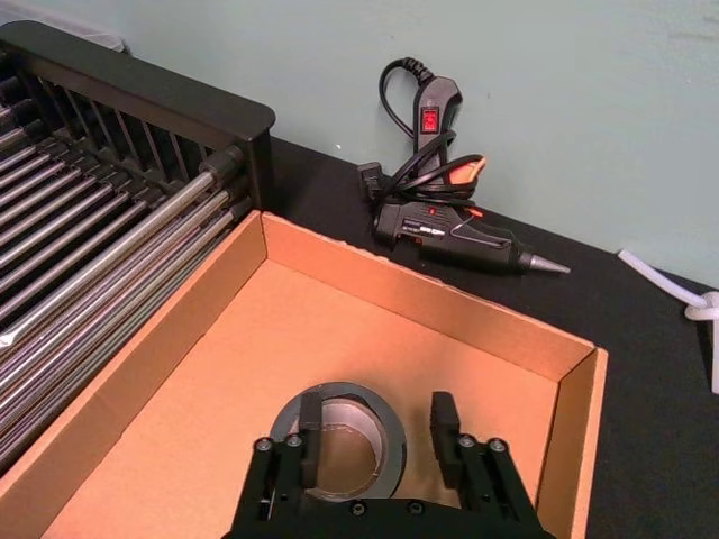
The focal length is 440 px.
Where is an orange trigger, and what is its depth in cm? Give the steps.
Pixel: (465, 172)
Edges: (451, 180), (484, 165)
Apparent size = √((484 - 451)² + (180 - 165)²) = 36 px
Real size ≈ 2.3 cm
Distance from the camera = focal length · real size / apparent size = 440 · 2.3 / 36 = 28.1 cm
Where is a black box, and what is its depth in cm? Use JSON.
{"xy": [158, 89], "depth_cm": 24.8}
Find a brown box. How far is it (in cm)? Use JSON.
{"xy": [404, 294], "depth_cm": 24.9}
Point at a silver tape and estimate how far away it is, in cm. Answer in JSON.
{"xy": [338, 448], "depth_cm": 21.3}
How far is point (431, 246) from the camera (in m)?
0.281
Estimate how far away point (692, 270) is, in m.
0.281
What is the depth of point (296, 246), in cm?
26.4
